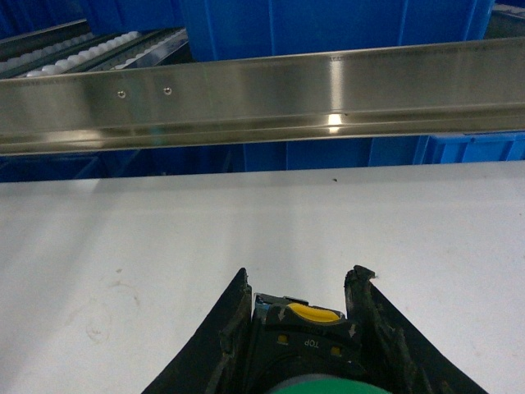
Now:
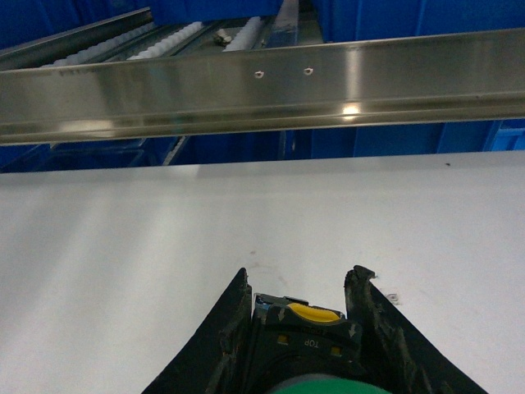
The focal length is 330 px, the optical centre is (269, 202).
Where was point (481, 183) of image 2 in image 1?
[364, 202]
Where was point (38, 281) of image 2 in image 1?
out of view
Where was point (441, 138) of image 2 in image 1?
[371, 151]
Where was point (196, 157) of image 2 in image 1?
[152, 165]
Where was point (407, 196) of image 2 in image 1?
[286, 215]
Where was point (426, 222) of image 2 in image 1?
[295, 242]
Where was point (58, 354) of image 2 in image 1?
out of view
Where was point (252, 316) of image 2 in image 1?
on the gripper
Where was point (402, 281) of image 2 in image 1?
hidden
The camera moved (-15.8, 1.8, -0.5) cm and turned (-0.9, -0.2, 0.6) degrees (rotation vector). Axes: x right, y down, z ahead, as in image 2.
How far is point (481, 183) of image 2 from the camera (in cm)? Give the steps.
In image 1: (364, 202)
Lens distortion: small
Without the rotation = (364, 202) rotated by (0.9, 0.2, -0.6) degrees = (365, 196)
Shift in x = 365 − 481 = -116 px
Pixels from centre = 365 − 269 = 96 px
Depth = (focal length × move right − pixels from centre × move ahead) / shift = (330 × (-15.8) − 96 × (-0.5)) / (-116) = (-5214 − (-48)) / (-116) = -5166 / (-116) = 44.5 cm
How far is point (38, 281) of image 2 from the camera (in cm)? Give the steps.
In image 1: out of view, so can't triangulate
Depth ≈ 38.9 cm
